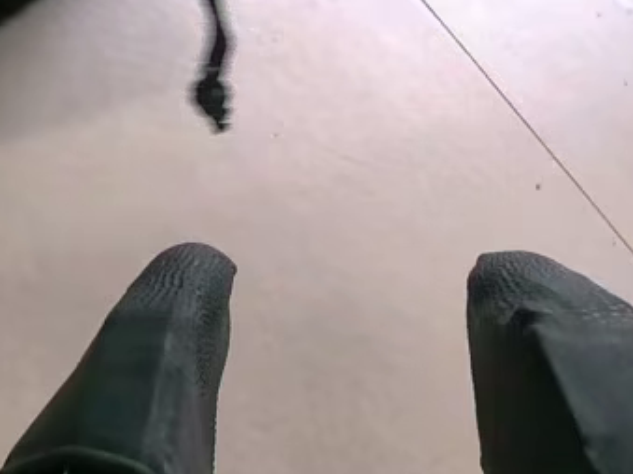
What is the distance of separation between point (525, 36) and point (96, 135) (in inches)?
7.30

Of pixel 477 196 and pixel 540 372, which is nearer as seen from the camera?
pixel 540 372

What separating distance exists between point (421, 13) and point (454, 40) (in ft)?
0.05

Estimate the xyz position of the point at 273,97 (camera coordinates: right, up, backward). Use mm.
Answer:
(-13, 41, -221)

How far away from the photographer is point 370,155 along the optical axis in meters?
0.23

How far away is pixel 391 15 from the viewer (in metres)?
0.27

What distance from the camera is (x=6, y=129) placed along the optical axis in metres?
0.17

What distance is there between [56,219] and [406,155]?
0.361ft

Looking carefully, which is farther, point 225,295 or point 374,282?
point 374,282

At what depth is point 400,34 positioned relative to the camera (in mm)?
264

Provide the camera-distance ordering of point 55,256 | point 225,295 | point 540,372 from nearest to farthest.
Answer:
point 540,372
point 225,295
point 55,256

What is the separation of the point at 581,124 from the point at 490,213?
0.07 meters

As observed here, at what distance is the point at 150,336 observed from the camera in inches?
2.73

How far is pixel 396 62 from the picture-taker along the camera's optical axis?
0.839 ft

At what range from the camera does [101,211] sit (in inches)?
6.90

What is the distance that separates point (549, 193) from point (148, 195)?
13.8cm

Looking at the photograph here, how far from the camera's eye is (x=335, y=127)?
0.740 ft

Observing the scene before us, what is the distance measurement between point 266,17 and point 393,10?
0.180 feet

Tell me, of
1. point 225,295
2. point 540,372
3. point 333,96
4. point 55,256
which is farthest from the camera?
point 333,96

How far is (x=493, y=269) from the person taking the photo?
8.4cm

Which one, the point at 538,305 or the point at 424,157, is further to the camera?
the point at 424,157

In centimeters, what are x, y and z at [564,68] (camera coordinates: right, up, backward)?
(9.7, 6.6, -29.7)

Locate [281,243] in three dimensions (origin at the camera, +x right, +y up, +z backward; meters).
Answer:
(-0.009, -0.002, -0.192)
